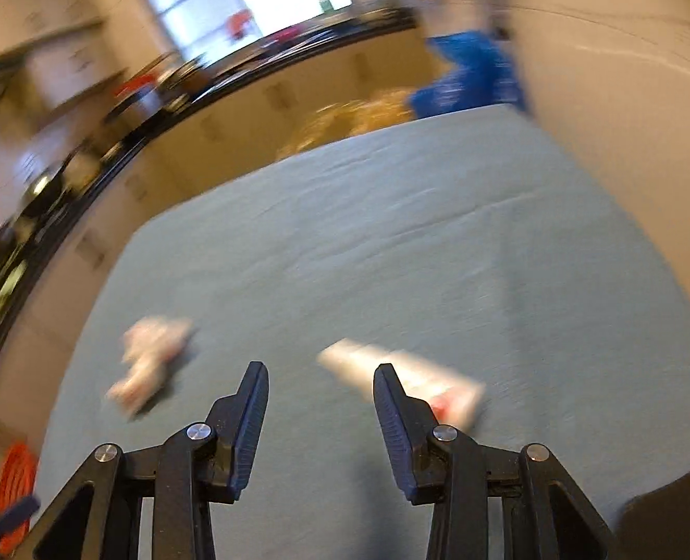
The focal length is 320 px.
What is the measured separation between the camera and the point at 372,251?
28.1 cm

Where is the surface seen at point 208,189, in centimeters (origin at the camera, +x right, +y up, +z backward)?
(-75.1, 51.2, -161.6)

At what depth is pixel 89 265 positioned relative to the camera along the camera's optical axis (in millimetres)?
914

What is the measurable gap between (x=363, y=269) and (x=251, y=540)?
0.225m

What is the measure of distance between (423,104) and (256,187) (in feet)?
1.357

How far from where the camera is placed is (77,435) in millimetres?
238

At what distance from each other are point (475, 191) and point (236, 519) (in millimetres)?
340

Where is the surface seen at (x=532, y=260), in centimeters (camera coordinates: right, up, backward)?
(14.7, 1.6, -21.9)

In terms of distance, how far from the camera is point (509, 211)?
259mm

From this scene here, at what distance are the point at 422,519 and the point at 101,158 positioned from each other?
6.611 ft

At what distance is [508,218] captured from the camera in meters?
0.254

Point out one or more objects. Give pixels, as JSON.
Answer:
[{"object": "tube", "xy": [403, 382]}]

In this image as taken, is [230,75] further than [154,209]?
Yes

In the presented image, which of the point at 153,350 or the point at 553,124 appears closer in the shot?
the point at 153,350

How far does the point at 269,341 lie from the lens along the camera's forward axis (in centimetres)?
25.0

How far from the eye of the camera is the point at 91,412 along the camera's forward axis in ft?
0.841

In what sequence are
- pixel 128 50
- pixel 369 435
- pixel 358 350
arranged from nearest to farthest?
pixel 369 435 → pixel 358 350 → pixel 128 50

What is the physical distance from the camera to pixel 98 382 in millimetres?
284
